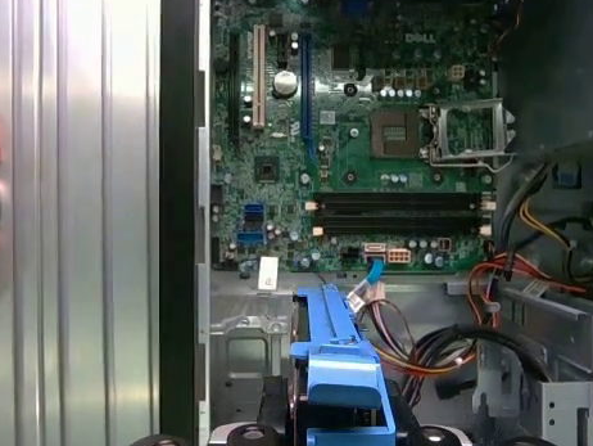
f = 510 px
Point [128, 334] sits 45.0 cm from the camera.
From the viewpoint of this photo, point [401, 52] is 43.3 cm away.
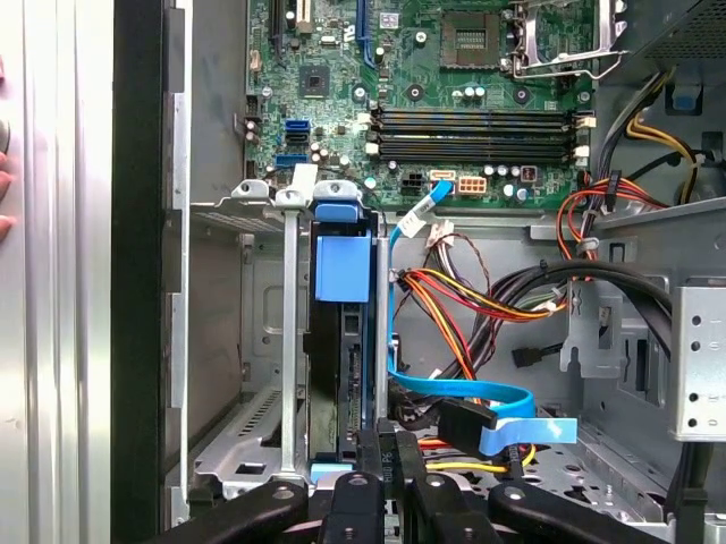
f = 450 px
Point [520, 260] sits 33.0 cm from the camera.
From the viewpoint of this photo, point [610, 193] is 27.7 cm away.
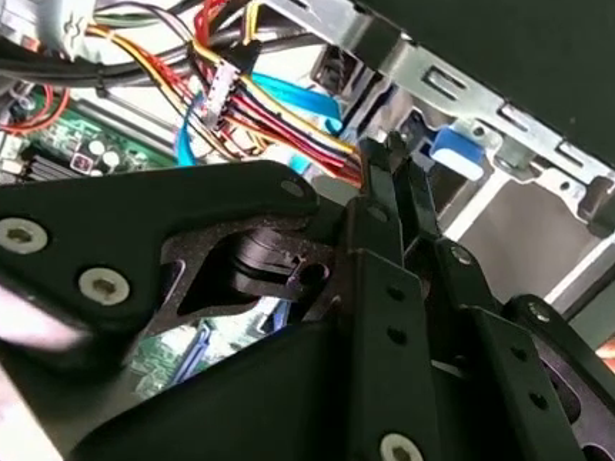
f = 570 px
Point [324, 344] sits 8.7 cm from the camera.
From the viewpoint of this photo, point [274, 40] is 23.9 cm away.
